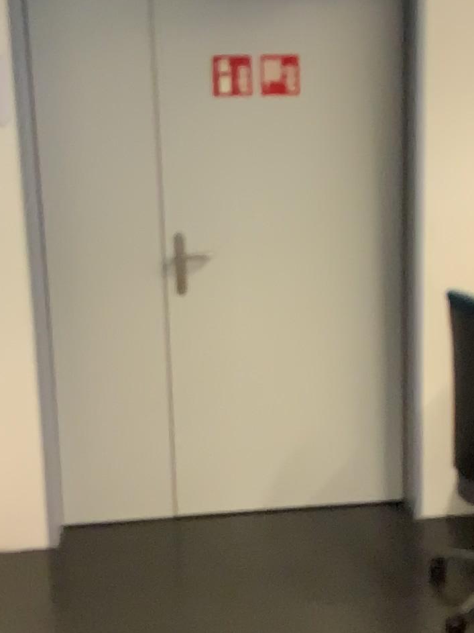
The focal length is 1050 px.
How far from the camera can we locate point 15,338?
3.71m

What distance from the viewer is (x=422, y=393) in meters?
3.95

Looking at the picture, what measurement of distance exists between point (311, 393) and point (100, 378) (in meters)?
0.80

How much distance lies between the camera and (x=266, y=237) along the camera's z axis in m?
3.88

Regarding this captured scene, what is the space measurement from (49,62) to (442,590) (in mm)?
2206

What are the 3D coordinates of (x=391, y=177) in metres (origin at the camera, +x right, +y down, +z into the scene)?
(0.58, -0.52, 3.86)

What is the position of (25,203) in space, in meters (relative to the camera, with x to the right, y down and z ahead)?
(-0.71, -0.39, 3.62)

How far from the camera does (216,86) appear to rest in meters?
3.74

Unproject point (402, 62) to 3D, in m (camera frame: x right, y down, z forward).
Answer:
(0.60, -0.92, 3.77)

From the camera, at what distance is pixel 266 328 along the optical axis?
3950mm

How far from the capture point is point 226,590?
3.41 meters

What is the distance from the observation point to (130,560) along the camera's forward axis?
12.1 feet

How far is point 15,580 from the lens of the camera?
3539 mm

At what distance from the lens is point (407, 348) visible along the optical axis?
13.1ft
